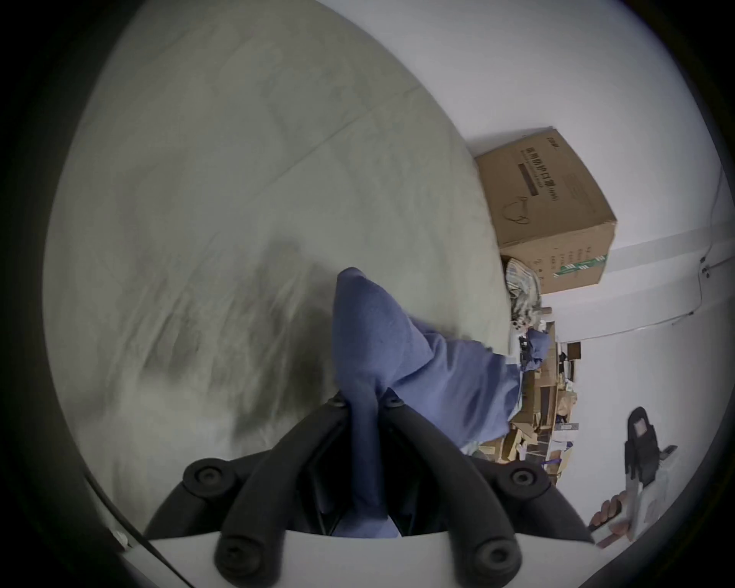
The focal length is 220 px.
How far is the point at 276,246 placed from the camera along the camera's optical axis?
0.417ft

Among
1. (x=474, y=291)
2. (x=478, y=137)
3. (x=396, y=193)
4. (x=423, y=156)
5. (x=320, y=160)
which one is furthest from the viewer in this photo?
(x=478, y=137)

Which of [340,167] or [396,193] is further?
[396,193]

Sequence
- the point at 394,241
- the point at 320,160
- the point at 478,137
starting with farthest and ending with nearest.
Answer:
the point at 478,137, the point at 394,241, the point at 320,160

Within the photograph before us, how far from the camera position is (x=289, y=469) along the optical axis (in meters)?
0.047

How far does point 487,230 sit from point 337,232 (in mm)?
603

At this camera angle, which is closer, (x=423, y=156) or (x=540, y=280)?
(x=423, y=156)

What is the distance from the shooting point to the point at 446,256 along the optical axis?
309 millimetres

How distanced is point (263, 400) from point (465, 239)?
42.0cm

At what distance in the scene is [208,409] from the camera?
84 mm

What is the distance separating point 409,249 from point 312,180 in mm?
128

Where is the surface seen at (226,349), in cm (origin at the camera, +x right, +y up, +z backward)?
(-7.6, -3.0, -9.8)

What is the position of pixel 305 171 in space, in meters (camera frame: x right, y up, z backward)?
(-0.050, 0.097, -0.149)

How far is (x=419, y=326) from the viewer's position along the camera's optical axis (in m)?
0.224

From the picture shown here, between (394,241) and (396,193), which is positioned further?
(396,193)

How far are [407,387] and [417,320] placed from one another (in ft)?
0.269

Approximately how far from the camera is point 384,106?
272mm

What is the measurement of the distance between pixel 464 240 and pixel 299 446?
0.420m

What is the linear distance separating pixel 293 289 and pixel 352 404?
0.261ft

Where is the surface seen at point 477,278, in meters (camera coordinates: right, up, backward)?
(0.229, 0.034, -0.416)

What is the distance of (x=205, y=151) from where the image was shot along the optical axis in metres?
0.093

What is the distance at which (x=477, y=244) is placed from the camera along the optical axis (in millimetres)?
461

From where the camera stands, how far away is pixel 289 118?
0.463 feet
